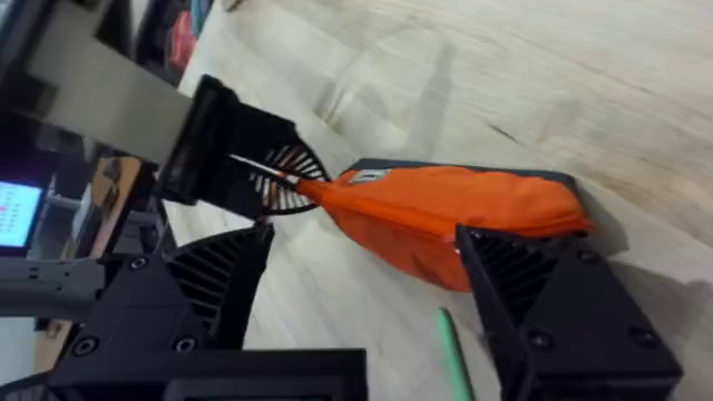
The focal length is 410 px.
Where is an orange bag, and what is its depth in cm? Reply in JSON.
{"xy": [397, 212], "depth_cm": 26.0}
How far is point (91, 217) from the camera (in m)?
1.748
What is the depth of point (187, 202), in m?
0.318
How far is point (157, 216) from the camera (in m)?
3.215
